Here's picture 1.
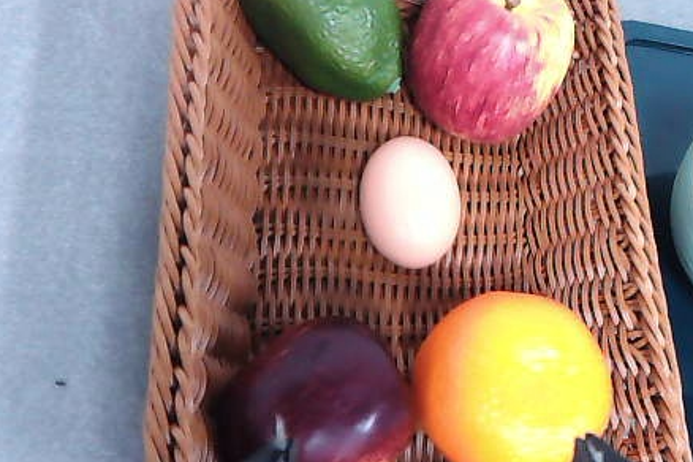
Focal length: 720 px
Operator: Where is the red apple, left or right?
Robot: Right.
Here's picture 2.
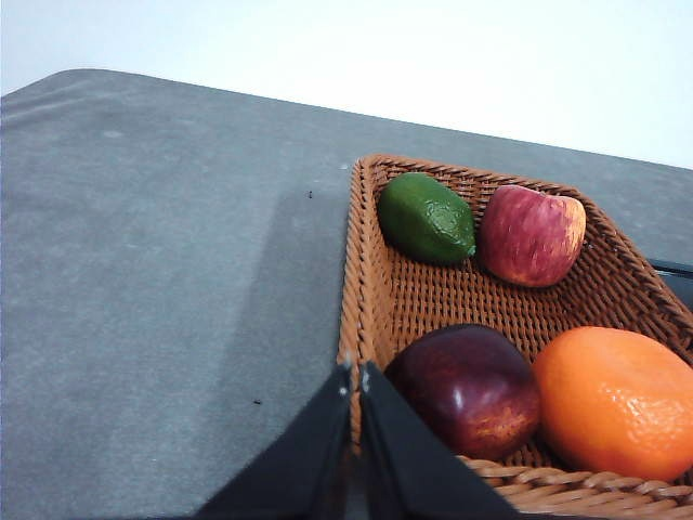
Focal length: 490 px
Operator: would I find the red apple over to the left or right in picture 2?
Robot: Right.
